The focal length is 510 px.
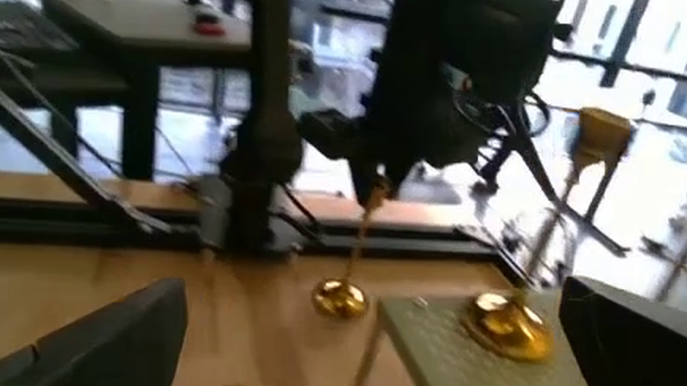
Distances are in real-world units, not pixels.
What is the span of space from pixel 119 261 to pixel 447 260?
0.445 meters

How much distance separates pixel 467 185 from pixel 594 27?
1.750 metres

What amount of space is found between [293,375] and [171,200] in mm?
365

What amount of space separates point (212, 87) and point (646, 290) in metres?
2.940

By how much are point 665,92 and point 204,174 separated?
488.9cm

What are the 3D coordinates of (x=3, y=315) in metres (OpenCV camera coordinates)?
(-0.323, 0.117, 0.475)

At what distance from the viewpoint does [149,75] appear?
3.405 feet

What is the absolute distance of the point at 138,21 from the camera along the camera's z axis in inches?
45.00

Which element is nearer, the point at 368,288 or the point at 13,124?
the point at 13,124

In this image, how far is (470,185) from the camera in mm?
3455

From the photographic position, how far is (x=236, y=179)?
617 mm

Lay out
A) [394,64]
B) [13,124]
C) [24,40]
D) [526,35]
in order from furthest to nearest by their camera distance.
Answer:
1. [24,40]
2. [13,124]
3. [394,64]
4. [526,35]

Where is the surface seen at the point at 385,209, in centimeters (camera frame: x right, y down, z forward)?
(6.9, 2.8, 84.6)

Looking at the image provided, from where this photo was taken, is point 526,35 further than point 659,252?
No

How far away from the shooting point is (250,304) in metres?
0.569

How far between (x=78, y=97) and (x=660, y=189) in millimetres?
4330

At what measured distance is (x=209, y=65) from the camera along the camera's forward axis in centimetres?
109.2

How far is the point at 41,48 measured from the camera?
99.5 centimetres

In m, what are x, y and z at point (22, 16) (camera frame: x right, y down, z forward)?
(-0.746, -0.410, 1.180)

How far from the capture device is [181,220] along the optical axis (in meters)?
0.675

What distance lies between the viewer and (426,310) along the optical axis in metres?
0.361

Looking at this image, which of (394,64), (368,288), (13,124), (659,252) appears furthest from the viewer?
(659,252)

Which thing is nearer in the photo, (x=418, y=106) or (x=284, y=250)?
(x=418, y=106)
